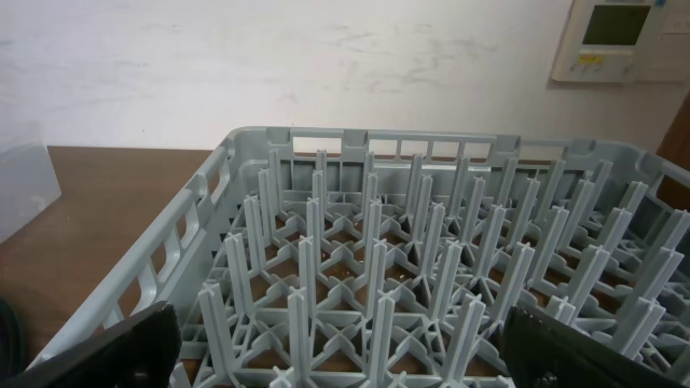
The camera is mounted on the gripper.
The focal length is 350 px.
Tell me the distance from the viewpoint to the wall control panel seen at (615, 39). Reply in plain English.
Somewhere near 504 mm.
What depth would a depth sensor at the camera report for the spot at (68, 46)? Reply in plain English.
Maybe 544 mm.
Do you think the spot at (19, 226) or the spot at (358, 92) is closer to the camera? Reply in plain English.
The spot at (19, 226) is nearer the lens.
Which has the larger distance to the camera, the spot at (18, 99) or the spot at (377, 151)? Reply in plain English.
the spot at (18, 99)
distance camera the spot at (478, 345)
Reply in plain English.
Roughly 248 mm.
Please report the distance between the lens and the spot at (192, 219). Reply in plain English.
Maybe 287 mm.
